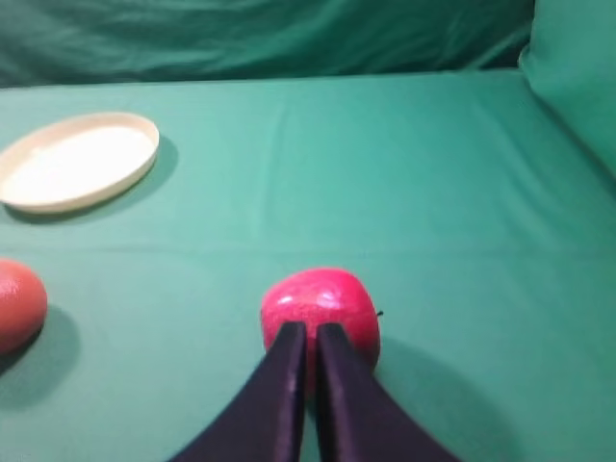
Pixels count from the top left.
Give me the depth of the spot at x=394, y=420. Around 7.6 cm.
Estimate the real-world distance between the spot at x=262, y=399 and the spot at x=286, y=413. Best guess: 0.6 cm.
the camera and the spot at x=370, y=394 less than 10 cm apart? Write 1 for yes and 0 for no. 1
